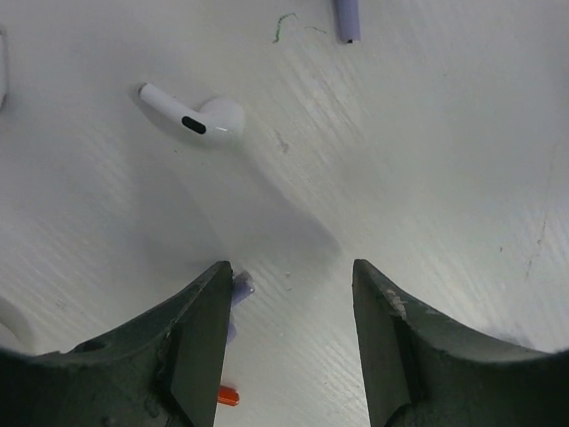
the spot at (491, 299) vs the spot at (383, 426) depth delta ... 89 millimetres.
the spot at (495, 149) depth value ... 154 millimetres.
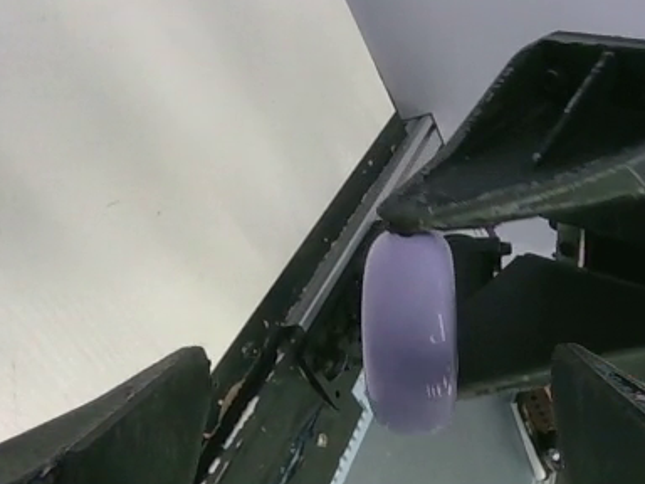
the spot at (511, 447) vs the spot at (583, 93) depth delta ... 696 millimetres.
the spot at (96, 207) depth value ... 406 millimetres.
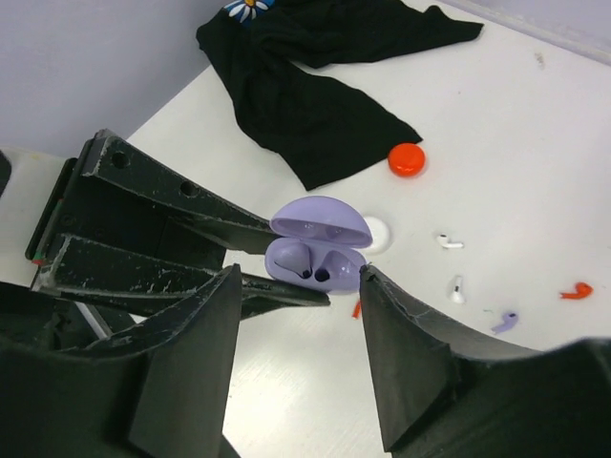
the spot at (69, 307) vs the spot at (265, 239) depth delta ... 322 millimetres.
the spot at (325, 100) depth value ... 560 millimetres.
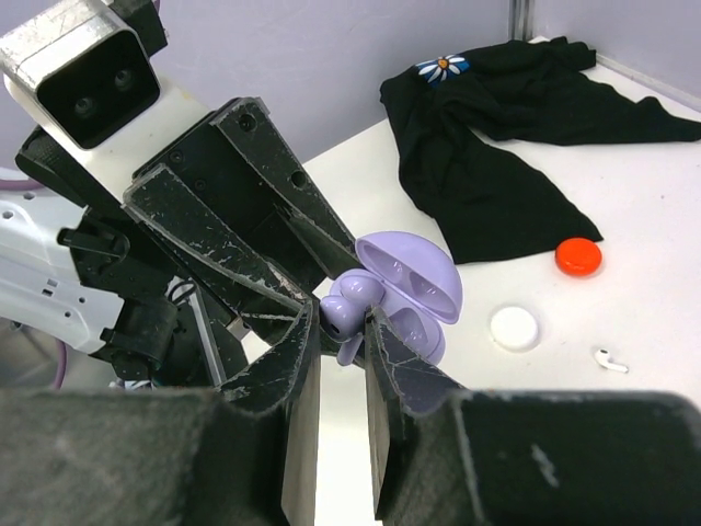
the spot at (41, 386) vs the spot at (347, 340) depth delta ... 454 millimetres.
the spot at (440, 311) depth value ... 149 millimetres.
